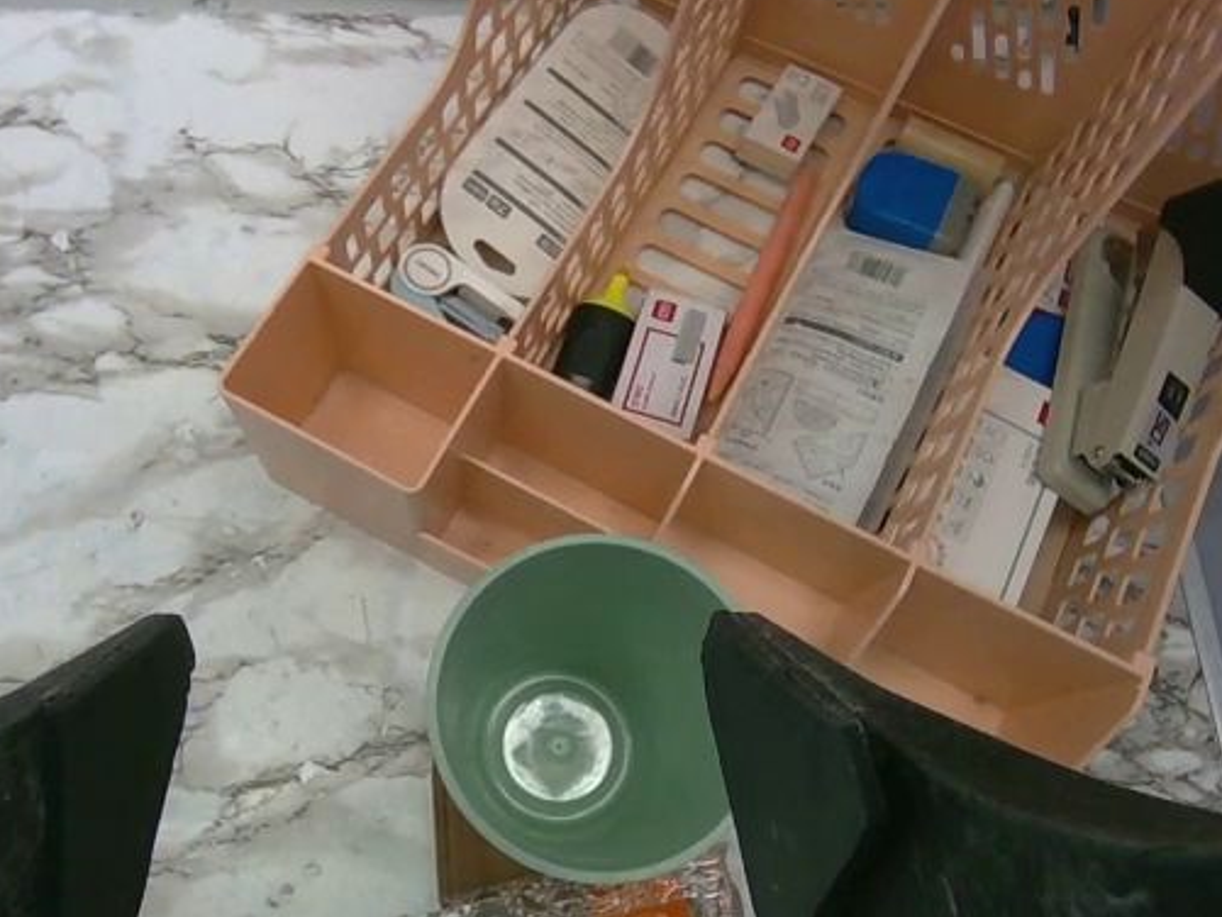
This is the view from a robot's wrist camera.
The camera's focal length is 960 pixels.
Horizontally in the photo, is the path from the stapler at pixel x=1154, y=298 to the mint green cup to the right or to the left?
Left.
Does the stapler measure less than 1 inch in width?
No.
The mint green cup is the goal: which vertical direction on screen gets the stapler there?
Down.
